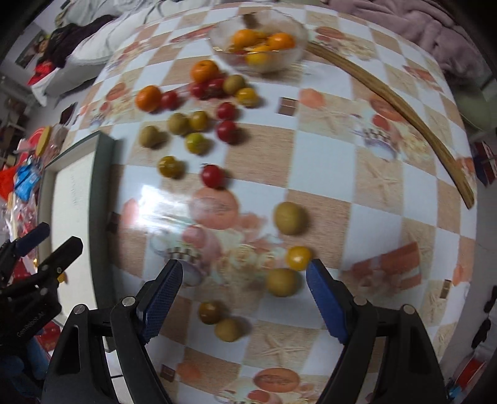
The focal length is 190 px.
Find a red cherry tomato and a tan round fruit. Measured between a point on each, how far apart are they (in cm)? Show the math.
Red cherry tomato: at (213, 176), depth ≈ 16.9 cm
Tan round fruit: at (289, 215), depth ≈ 14.9 cm
Offset in the image plane ≈ 7.2 cm
Depth offset = 16.9 - 14.9 = 2.0 cm
Distance = √(offset in the image plane² + depth offset²) = √(7.2² + 2.0²) = 7.5 cm
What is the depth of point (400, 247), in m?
0.15
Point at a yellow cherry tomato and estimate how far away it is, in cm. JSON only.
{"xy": [299, 255], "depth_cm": 15.1}
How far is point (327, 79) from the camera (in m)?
0.18
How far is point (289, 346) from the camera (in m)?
0.15
